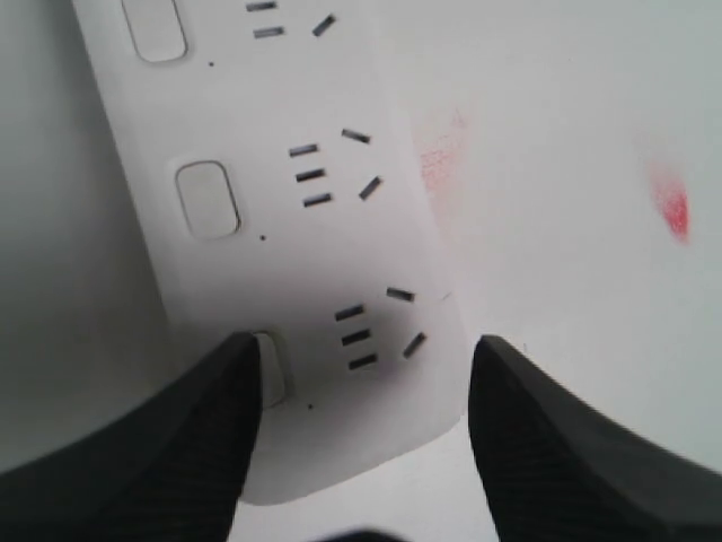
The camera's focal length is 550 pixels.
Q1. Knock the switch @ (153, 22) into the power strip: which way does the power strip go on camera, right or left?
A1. right

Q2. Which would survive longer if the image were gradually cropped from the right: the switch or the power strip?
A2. the switch

